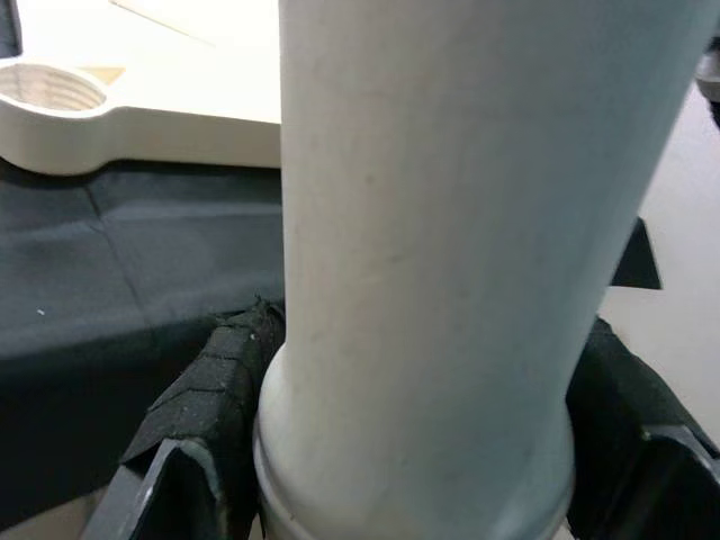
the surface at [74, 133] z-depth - 23.7 cm.
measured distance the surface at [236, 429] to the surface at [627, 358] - 5.8 cm.
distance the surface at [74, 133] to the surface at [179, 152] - 6.5 cm.
